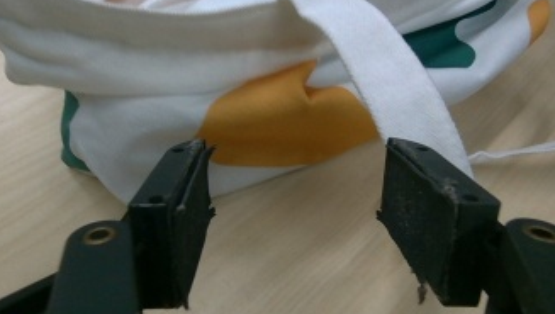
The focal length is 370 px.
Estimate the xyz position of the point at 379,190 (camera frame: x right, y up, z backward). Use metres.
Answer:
(0.061, -0.020, -0.224)

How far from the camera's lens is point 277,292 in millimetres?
181

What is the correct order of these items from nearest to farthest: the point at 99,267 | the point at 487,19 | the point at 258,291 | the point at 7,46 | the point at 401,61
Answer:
the point at 99,267 < the point at 401,61 < the point at 7,46 < the point at 258,291 < the point at 487,19

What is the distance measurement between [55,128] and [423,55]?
0.230 metres

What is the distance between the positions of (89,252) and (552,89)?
36.3 cm

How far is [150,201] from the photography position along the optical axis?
7.3 cm

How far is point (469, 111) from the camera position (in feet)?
0.913

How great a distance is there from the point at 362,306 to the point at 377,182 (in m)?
0.076

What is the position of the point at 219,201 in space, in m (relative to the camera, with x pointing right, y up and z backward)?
(-0.033, -0.025, -0.209)

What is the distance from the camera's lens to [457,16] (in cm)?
21.1

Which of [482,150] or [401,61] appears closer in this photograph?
[401,61]

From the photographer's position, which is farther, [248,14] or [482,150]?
[482,150]

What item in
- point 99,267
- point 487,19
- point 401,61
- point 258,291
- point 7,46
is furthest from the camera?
point 487,19

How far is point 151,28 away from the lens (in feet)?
0.435

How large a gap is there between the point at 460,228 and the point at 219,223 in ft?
0.480

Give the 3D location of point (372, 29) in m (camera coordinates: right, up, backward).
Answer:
(0.031, 0.042, -0.120)

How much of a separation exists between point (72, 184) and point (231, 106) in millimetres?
116

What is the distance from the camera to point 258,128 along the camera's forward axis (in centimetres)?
16.1

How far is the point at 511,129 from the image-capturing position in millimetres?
269

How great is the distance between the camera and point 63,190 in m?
0.202

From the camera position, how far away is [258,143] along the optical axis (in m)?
0.175

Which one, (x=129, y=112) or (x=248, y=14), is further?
(x=129, y=112)

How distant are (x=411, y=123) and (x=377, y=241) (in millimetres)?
121
